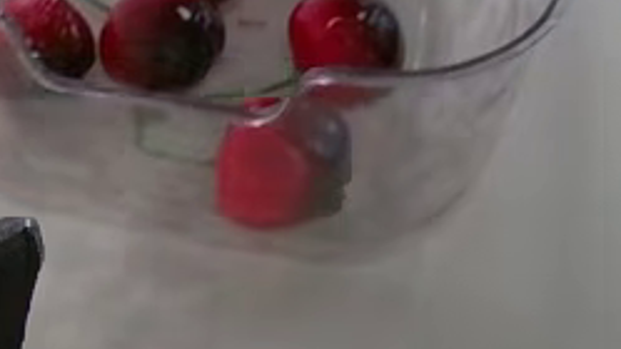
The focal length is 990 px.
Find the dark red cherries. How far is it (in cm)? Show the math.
Pixel: (165, 33)
Edge pixels: (101, 33), (225, 33)
Span in pixels = 225 - 101 = 124 px
Physical span: about 3.2 cm
Distance = focal length * physical span / span in pixels = 990 * 3.2 / 124 = 25.5 cm
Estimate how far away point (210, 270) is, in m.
0.23
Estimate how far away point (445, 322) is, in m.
0.22
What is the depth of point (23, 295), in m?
0.10
